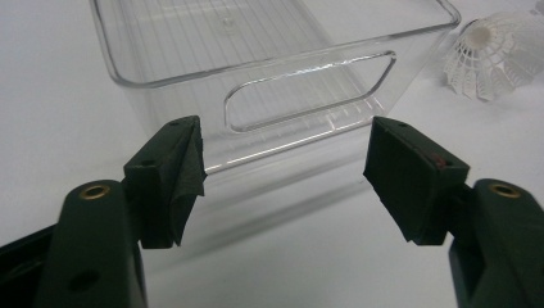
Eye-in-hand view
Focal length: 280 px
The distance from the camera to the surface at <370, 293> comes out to 13.9 cm.
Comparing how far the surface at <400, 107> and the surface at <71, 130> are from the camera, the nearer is the surface at <71, 130>.
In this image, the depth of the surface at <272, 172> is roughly 16.6 cm.
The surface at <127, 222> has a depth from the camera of 6.3 cm.
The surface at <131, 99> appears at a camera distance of 9.2 cm.
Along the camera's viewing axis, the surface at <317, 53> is 10.7 cm out.
